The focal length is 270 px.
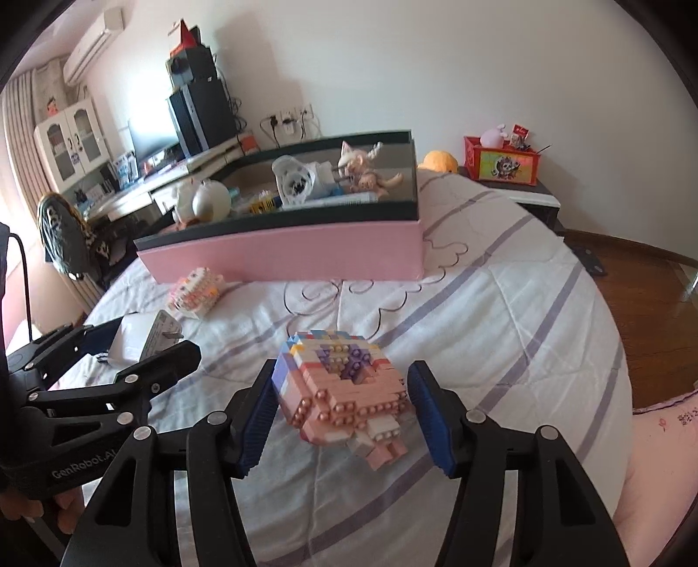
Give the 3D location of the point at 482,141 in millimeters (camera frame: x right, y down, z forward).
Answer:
(605, -691, 913)

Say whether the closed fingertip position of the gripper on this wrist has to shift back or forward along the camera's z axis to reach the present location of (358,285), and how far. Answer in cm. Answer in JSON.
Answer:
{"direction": "forward", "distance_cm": 5.7}

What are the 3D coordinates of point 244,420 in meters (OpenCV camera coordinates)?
(-0.031, 0.038, 0.074)

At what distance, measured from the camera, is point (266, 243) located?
0.18 m

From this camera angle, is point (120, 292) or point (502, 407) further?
point (120, 292)

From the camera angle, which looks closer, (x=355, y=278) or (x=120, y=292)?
(x=355, y=278)

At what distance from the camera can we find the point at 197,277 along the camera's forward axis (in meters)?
0.19

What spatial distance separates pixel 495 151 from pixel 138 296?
48.41 inches

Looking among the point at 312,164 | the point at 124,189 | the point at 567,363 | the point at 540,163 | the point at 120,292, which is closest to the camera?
the point at 567,363

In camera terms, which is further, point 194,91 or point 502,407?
point 194,91

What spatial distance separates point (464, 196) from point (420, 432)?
24.2cm

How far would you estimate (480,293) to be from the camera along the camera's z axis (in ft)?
0.52

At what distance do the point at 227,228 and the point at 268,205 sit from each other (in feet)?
0.27

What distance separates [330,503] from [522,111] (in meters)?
1.50

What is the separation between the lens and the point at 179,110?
0.83 m

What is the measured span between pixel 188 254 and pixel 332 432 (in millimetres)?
202

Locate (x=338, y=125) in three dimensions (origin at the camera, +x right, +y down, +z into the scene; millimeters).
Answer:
(-25, -852, 1123)

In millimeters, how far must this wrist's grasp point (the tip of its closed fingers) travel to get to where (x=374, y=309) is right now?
52

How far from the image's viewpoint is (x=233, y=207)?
26.7cm

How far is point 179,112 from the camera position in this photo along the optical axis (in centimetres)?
83.3

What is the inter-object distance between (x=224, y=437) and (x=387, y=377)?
2.63 inches

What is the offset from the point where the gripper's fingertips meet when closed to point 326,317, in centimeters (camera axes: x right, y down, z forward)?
(-1.2, -2.5, 4.2)

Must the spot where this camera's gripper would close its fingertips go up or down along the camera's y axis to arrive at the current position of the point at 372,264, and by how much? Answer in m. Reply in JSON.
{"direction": "up", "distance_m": 0.059}

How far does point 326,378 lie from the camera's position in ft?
0.31

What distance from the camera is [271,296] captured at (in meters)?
0.20

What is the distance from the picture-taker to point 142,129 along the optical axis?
1060 millimetres

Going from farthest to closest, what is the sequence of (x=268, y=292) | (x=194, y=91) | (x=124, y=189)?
1. (x=124, y=189)
2. (x=194, y=91)
3. (x=268, y=292)
